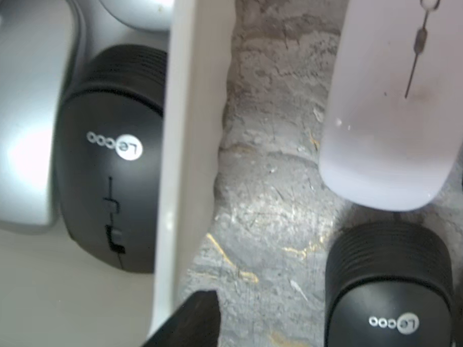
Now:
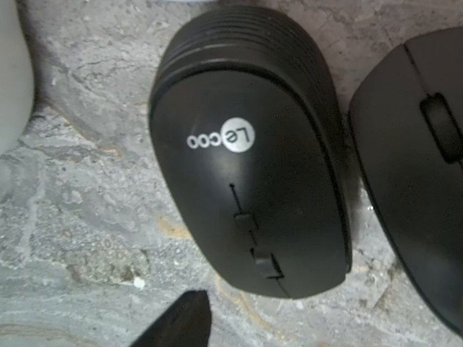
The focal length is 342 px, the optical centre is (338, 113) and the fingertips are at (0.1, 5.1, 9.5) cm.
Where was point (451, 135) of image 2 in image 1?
out of view
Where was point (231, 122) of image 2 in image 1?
[406, 315]
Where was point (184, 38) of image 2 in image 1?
[374, 243]
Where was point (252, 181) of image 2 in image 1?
out of view
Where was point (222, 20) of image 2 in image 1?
[401, 235]
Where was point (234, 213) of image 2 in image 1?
out of view
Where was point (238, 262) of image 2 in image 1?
out of view
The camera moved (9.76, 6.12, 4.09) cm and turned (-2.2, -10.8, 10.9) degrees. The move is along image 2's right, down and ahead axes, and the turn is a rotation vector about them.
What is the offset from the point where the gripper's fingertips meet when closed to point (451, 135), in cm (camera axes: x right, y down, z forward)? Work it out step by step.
Same point in image 1: out of view, so can't triangulate
Depth: about 9.3 cm
Right of the camera = (x - centre x) * depth / focal length = (451 - 338) * 9.3 / 342 = 3.1 cm
Down from the camera = (y - centre y) * depth / focal length = (135 - 113) * 9.3 / 342 = 0.6 cm
Offset = (right, down, depth) - fingertips = (3.1, 0.6, 9.3) - (0.1, 5.1, 9.5) = (3.0, -4.5, -0.2) cm
Between the fingers? no
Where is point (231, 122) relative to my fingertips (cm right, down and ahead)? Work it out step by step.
Same point in image 1: (406, 315)
Lens distortion: small
Without the rotation = (406, 315) rotated by (2.2, 10.8, -10.9) degrees = (512, 287)
Parallax in x = 512 - 231 = 281 px
Pixels from centre = 512 - 338 = 174 px
Depth = (focal length * move right - pixels from centre * move ahead) / parallax = (342 * 9.76 - 174 * 4.09) / 281 = (3337.92 - 711.66) / 281 = 2626.26 / 281 = 9.3 cm
Right of the camera = (x - centre x) * depth / focal length = (231 - 338) * 9.3 / 342 = -2.9 cm
Down from the camera = (y - centre y) * depth / focal length = (122 - 113) * 9.3 / 342 = 0.2 cm
Offset = (right, down, depth) - fingertips = (-2.9, 0.2, 9.3) - (0.1, 5.1, 9.5) = (-3.0, -4.9, -0.2) cm
Between the fingers? no
